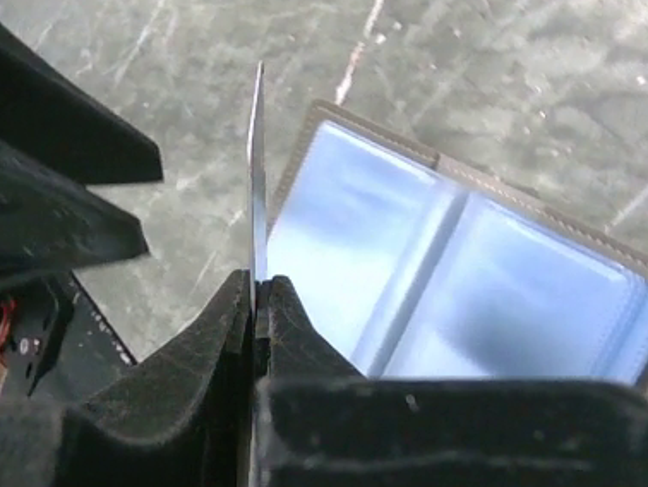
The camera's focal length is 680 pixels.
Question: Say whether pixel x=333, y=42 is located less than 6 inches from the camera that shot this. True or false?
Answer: false

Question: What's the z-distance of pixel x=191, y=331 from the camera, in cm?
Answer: approx. 11 centimeters

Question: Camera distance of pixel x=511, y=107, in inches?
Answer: approx. 9 inches

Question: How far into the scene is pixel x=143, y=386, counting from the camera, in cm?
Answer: approx. 8 centimeters

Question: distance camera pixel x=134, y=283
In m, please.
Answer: approx. 0.37 meters

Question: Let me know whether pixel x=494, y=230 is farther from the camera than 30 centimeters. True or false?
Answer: false

